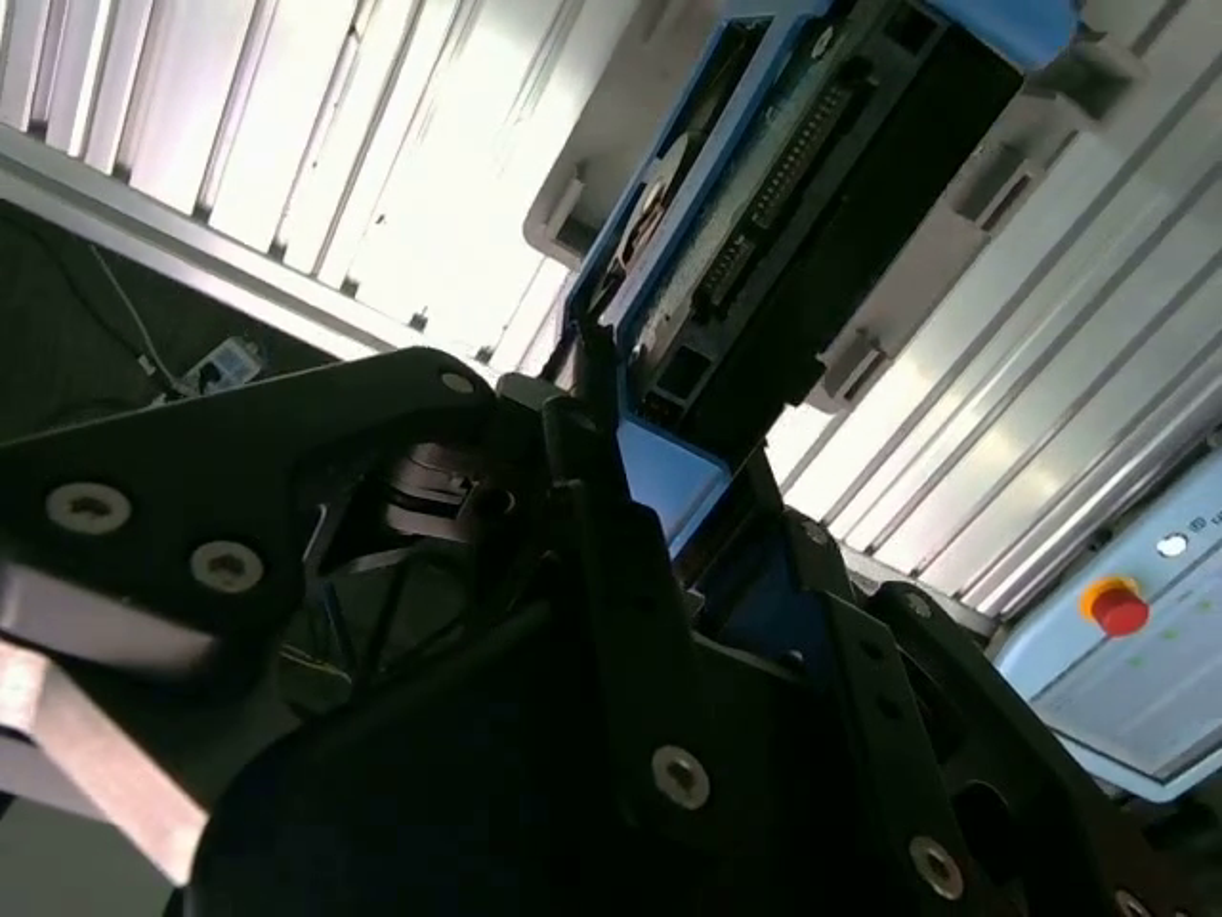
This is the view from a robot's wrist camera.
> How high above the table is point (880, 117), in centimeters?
Roughly 29.2 centimeters.
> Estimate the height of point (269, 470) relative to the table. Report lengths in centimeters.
Roughly 33.1 centimeters.
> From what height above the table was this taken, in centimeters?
Roughly 39.8 centimeters.
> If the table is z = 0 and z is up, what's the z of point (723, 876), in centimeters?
Roughly 36.3 centimeters.
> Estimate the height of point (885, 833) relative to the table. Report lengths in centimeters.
Roughly 35.6 centimeters.
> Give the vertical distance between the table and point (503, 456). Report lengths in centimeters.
Roughly 30.3 centimeters.
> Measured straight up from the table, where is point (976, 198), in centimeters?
Roughly 1.8 centimeters.
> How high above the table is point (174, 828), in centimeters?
Roughly 36.1 centimeters.
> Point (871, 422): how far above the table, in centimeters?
Roughly 0.0 centimeters.
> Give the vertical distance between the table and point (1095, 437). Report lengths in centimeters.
Roughly 0.0 centimeters.
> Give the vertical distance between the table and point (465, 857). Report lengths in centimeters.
Roughly 36.2 centimeters.
